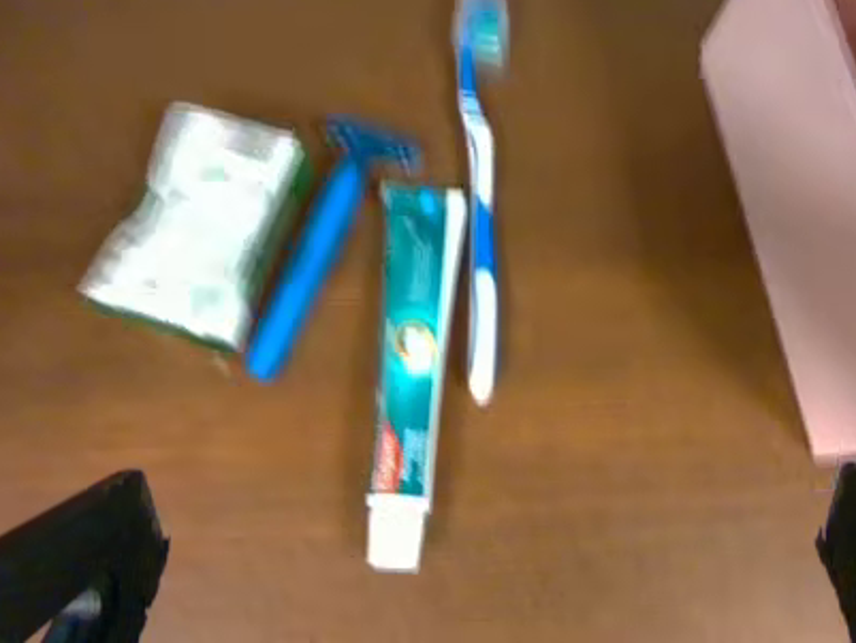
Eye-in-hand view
To bring the container seen at (x=839, y=238) to the middle of the view, should the viewport pan right or left?
Options: left | right
Answer:
right
Suppose I flip the picture like a mirror. Where does the toothpaste tube land relative to the green packet seen at (x=195, y=221): right or left?
Options: left | right
Answer:
left
Which border of the frame, right or left, lies nearest the green packet seen at (x=195, y=221)?
Options: right | left
Answer:
left
If one sentence says the container seen at (x=839, y=238) is not left of centre and another says the container seen at (x=839, y=238) is not right of centre, which sentence is wrong, the second or the first?
Options: the first | the second
Answer:
the second
